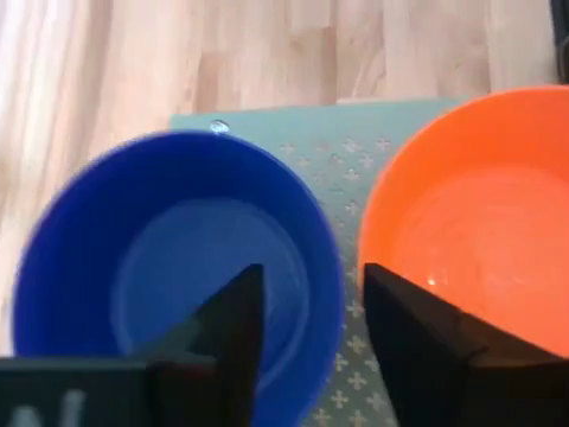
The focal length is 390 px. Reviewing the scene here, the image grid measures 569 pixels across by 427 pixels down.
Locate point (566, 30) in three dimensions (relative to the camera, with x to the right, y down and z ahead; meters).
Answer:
(0.257, -0.167, 0.350)

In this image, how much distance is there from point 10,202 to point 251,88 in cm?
27.4

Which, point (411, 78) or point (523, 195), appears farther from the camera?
point (411, 78)

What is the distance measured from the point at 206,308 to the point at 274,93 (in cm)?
32.9

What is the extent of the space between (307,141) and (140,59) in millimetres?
296

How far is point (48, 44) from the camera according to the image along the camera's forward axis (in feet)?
1.403

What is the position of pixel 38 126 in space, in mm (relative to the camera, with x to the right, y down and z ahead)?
(-262, -93, 405)

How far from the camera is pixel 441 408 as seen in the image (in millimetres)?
64

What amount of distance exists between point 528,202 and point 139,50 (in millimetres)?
399

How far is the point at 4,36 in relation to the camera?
439 mm

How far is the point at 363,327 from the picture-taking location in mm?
170

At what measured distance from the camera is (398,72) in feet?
1.191

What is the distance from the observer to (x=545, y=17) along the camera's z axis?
1.166 ft

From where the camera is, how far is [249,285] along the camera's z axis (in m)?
0.089

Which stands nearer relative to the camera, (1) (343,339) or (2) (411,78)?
(1) (343,339)

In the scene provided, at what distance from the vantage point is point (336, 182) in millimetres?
188

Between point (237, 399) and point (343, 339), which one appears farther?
point (343, 339)
